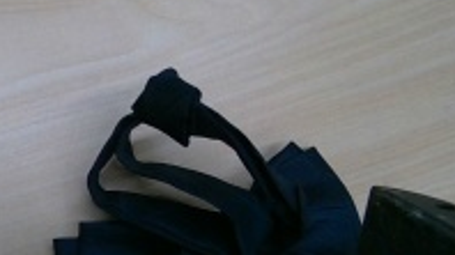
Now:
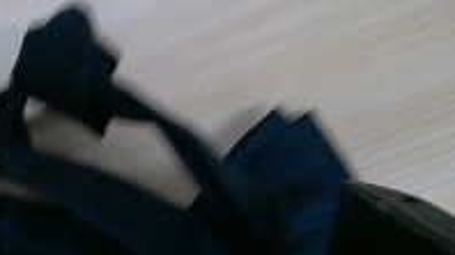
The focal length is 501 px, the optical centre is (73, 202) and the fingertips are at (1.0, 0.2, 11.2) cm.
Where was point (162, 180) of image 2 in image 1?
[226, 176]
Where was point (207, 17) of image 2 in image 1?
[242, 86]
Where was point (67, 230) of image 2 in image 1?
[163, 209]
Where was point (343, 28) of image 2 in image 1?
[330, 97]
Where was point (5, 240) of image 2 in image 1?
[123, 213]
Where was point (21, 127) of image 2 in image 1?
[130, 146]
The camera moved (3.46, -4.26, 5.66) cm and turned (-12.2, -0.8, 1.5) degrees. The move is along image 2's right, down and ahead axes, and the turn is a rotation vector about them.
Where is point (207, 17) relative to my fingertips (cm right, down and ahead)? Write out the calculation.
Same point in image 1: (242, 86)
Lens distortion: small
Without the rotation = (242, 86) rotated by (12.2, 0.8, -1.5) degrees = (259, -40)
Disparity in y = -40 - 17 = -57 px
Pixels from centre = -40 - 202 = -242 px
Depth = (focal length * move down - pixels from centre * move ahead) / disparity = (501 * (-4.26) - (-242) * 5.66) / (-57) = (-2134.26 - (-1369.72)) / (-57) = -764.54 / (-57) = 13.4 cm
Right of the camera = (x - centre x) * depth / focal length = (207 - 73) * 13.4 / 501 = 3.6 cm
Down from the camera = (y - centre y) * depth / focal length = (17 - 202) * 13.4 / 501 = -4.9 cm
Offset = (right, down, depth) - fingertips = (3.6, -4.9, 13.4) - (1.0, 0.2, 11.2) = (2.6, -5.1, 2.2) cm
Would the fingertips close on that exact spot? no
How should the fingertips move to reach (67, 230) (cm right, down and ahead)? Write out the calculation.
Same point in image 1: (163, 209)
Lens distortion: small
Without the rotation = (163, 209) rotated by (12.2, 0.8, -1.5) degrees = (171, 98)
Disparity in y = 98 - 230 = -132 px
Pixels from centre = 98 - 202 = -104 px
Depth = (focal length * move down - pixels from centre * move ahead) / disparity = (501 * (-4.26) - (-104) * 5.66) / (-132) = (-2134.26 - (-588.64)) / (-132) = -1545.62 / (-132) = 11.7 cm
Right of the camera = (x - centre x) * depth / focal length = (67 - 73) * 11.7 / 501 = -0.1 cm
Down from the camera = (y - centre y) * depth / focal length = (230 - 202) * 11.7 / 501 = 0.7 cm
Offset = (right, down, depth) - fingertips = (-0.1, 0.7, 11.7) - (1.0, 0.2, 11.2) = (-1.1, 0.5, 0.5) cm
Would the fingertips close on that exact spot? yes
